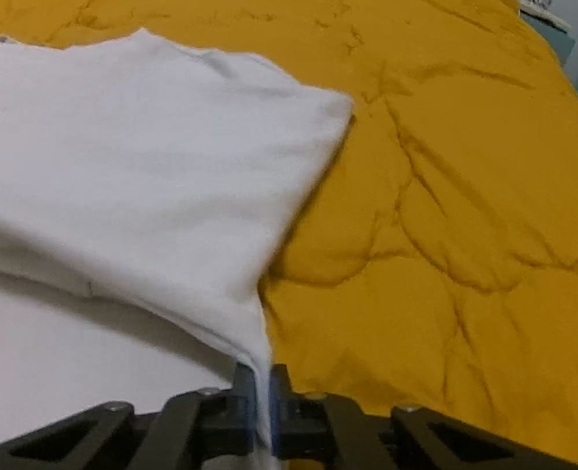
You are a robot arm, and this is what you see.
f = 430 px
Input: pixel (323, 181) vs pixel (419, 145), which is further away
Output: My answer is pixel (419, 145).
Input: Is it the case that pixel (365, 190) is closer to the camera than pixel (336, 39)?
Output: Yes
Input: Checking: how far is the wrinkled mustard-yellow quilted bedspread near (470, 185) from my camera right now? A rough figure will do.
Output: That's 263 mm.
Input: Tell me the distance from the viewpoint to pixel (190, 376). A rough figure will do.
Output: Roughly 142 mm.
Input: Judge whether pixel (147, 364) lies more than 64 mm away from the camera.
Output: Yes
Input: depth of pixel (98, 222)
A rough figure will do.
Output: It's about 159 mm away.
Input: How far apart are pixel (336, 39) and the wrinkled mustard-yellow quilted bedspread near (470, 185) in real space, point to point? A rough figure will do.
Output: Somewhere around 236 mm.
